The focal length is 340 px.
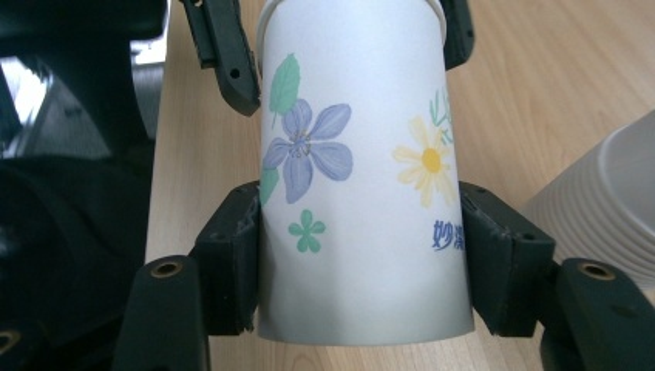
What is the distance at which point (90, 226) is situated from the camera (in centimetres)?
28.6

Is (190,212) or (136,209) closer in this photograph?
(190,212)

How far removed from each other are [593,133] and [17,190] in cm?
50.0

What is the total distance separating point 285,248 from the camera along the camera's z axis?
0.08m

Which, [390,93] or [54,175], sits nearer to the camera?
[390,93]

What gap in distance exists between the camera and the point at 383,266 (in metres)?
0.07

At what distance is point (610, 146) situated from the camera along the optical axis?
0.510 feet

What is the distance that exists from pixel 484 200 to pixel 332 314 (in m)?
0.05

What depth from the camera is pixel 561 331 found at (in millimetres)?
65

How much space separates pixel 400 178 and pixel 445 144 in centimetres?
1.8

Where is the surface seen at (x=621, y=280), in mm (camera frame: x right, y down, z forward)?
(56, 18, 63)

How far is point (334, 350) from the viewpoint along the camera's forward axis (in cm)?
20.4

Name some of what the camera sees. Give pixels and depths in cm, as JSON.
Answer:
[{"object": "flowered paper cup", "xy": [359, 169], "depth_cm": 7.6}]

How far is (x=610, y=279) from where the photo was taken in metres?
0.06

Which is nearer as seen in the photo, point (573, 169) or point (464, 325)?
point (464, 325)

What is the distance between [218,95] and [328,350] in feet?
0.76

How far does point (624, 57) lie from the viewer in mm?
332

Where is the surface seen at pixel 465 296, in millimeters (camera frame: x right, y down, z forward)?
(33, 27, 80)
